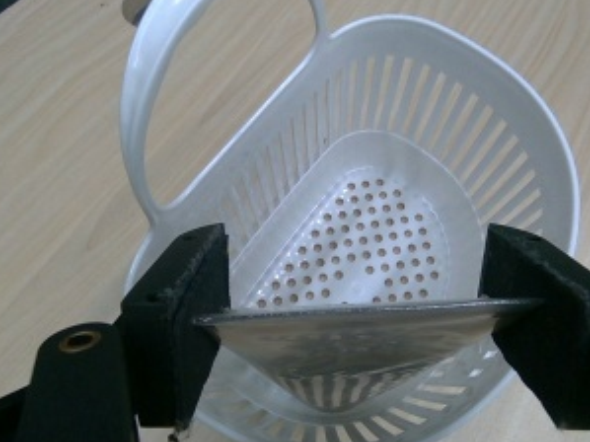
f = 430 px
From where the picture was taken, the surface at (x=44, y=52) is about 0.300 m away.
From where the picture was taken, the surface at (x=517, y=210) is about 0.174 m away.
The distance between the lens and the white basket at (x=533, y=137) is 0.154 m.
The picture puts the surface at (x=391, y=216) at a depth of 0.240 m.
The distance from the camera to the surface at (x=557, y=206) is 0.141 m.
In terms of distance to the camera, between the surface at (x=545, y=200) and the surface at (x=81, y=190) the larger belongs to the surface at (x=81, y=190).
